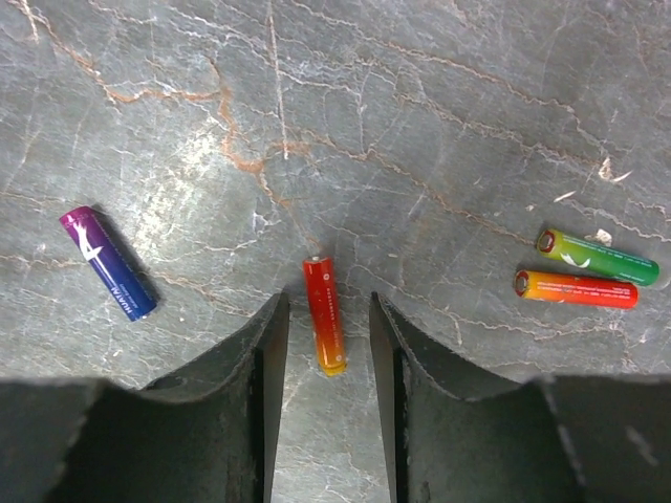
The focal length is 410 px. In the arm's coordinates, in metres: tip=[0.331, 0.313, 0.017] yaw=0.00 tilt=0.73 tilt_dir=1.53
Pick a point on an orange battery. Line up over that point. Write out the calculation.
Orange battery: at (532, 285)
Going straight down, the gripper lands at: (327, 302)
Offset right in the picture ≈ 0.073 m
Offset up in the picture ≈ 0.007 m
Picture right, in the arm's axes = (cos(yaw), sin(yaw)) = (cos(0.00), sin(0.00)) = (1.000, 0.000)
Picture up, in the arm's axes = (-sin(yaw), cos(yaw)) = (0.000, 1.000)
Move = offset right × picture right + offset up × picture up = 0.073 × (1.000, 0.000) + 0.007 × (0.000, 1.000) = (0.073, 0.007) m
Goal = tip + move = (0.331, 0.313) + (0.073, 0.007) = (0.404, 0.320) m
Length of the move = √(0.073² + 0.007²) = 0.073 m
Lined up before moving (within 0.02 m)? 0.073 ≥ 0.02, so no
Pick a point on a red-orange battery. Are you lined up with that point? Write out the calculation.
Red-orange battery: at (318, 269)
Going straight down, the gripper lands at: (327, 302)
Offset right in the picture ≈ -0.004 m
Offset up in the picture ≈ 0.013 m
Picture right, in the arm's axes = (cos(yaw), sin(yaw)) = (cos(0.00), sin(0.00)) = (1.000, 0.000)
Picture up, in the arm's axes = (-sin(yaw), cos(yaw)) = (0.000, 1.000)
Move = offset right × picture right + offset up × picture up = -0.004 × (1.000, 0.000) + 0.013 × (0.000, 1.000) = (-0.004, 0.013) m
Goal = tip + move = (0.331, 0.313) + (-0.004, 0.013) = (0.327, 0.326) m
Length of the move = √((-0.004)² + 0.013²) = 0.014 m
Lined up (within 0.02 m)? 0.014 < 0.02, so yes
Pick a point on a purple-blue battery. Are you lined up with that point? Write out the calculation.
Purple-blue battery: at (80, 222)
Going straight down, the gripper lands at: (327, 302)
Offset right in the picture ≈ -0.083 m
Offset up in the picture ≈ 0.030 m
Picture right, in the arm's axes = (cos(yaw), sin(yaw)) = (cos(0.00), sin(0.00)) = (1.000, 0.000)
Picture up, in the arm's axes = (-sin(yaw), cos(yaw)) = (0.000, 1.000)
Move = offset right × picture right + offset up × picture up = -0.083 × (1.000, 0.000) + 0.030 × (0.000, 1.000) = (-0.083, 0.030) m
Goal = tip + move = (0.331, 0.313) + (-0.083, 0.030) = (0.248, 0.343) m
Length of the move = √((-0.083)² + 0.030²) = 0.088 m
Lined up (within 0.02 m)? 0.088 ≥ 0.02, so no
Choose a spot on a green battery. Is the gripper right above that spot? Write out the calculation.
Green battery: at (588, 256)
Going straight down, the gripper lands at: (327, 302)
Offset right in the picture ≈ 0.093 m
Offset up in the picture ≈ 0.017 m
Picture right, in the arm's axes = (cos(yaw), sin(yaw)) = (cos(0.00), sin(0.00)) = (1.000, 0.000)
Picture up, in the arm's axes = (-sin(yaw), cos(yaw)) = (0.000, 1.000)
Move = offset right × picture right + offset up × picture up = 0.093 × (1.000, 0.000) + 0.017 × (0.000, 1.000) = (0.093, 0.017) m
Goal = tip + move = (0.331, 0.313) + (0.093, 0.017) = (0.424, 0.330) m
Length of the move = √(0.093² + 0.017²) = 0.095 m
Lined up (within 0.02 m)? 0.095 ≥ 0.02, so no
